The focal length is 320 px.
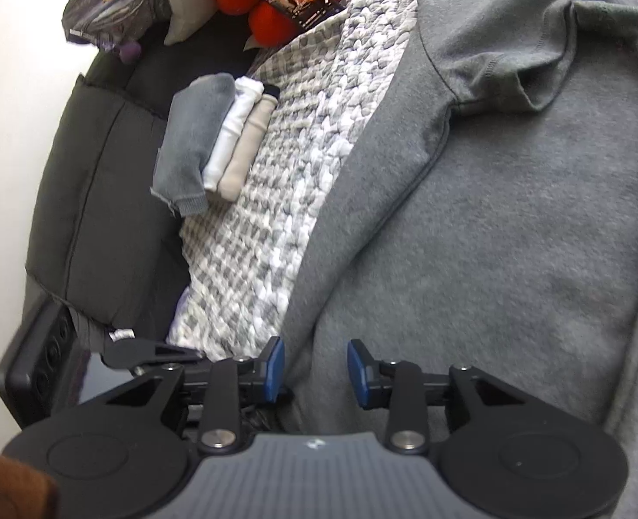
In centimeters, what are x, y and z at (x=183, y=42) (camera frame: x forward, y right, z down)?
(57.9, -31.3, -50.8)

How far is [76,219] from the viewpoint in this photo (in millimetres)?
626

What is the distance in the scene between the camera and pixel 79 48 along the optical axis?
588 millimetres

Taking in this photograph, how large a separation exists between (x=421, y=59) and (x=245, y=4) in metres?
0.45

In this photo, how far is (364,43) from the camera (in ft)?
0.86

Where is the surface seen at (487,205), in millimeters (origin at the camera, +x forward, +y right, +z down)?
(133, 78, -25)

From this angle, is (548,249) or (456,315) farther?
(456,315)

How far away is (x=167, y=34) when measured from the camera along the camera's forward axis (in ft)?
1.81

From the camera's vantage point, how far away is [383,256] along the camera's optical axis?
0.577ft

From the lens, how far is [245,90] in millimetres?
400

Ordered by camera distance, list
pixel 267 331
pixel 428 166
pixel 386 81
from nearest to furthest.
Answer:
pixel 428 166
pixel 386 81
pixel 267 331

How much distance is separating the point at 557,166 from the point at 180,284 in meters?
0.56

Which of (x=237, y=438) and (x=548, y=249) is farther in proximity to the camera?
(x=548, y=249)

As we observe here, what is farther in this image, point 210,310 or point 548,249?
point 210,310

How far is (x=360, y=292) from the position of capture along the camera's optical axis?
0.18 metres

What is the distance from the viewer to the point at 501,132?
0.14m

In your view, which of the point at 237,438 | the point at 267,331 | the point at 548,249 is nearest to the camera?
the point at 237,438

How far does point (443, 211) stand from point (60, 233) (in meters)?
0.88

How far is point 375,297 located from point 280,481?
0.13m

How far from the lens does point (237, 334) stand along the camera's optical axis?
0.30 meters

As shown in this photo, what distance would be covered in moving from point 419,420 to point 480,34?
7.49 inches

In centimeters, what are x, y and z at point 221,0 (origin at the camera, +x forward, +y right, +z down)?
(41.1, -16.8, -45.7)

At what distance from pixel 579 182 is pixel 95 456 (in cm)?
17.8
